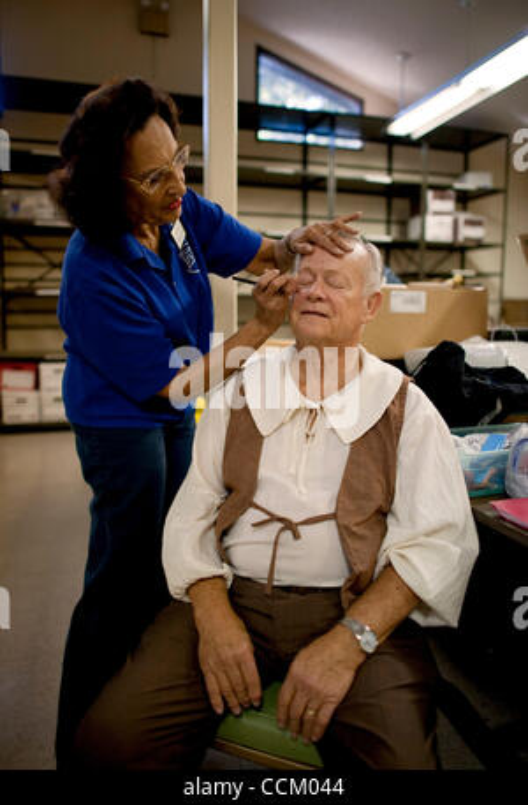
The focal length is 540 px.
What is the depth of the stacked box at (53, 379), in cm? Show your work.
Opposite edges: (51, 361), (51, 392)
Physical span ≈ 27.7 cm
Span in pixels = 392 - 361 = 31 px
Depth = focal length × physical span / span in pixels = 540 × 27.7 / 31 = 482.5 cm
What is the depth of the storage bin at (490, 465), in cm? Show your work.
Opposite edges: (486, 426), (486, 497)
Physical span ≈ 16.5 cm
Span in pixels = 497 - 426 = 71 px
Depth = focal length × physical span / span in pixels = 540 × 16.5 / 71 = 125.5 cm
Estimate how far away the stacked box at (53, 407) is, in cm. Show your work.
Opposite edges: (54, 392), (54, 423)
Physical span ≈ 29.1 cm
Span in pixels = 423 - 392 = 31 px
Depth = focal length × physical span / span in pixels = 540 × 29.1 / 31 = 506.9 cm
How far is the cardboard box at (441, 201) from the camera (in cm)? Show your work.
Opposite edges: (426, 201), (455, 201)
Physical span ≈ 31.5 cm
Span in pixels = 455 - 426 = 29 px
Depth = focal length × physical span / span in pixels = 540 × 31.5 / 29 = 586.6 cm
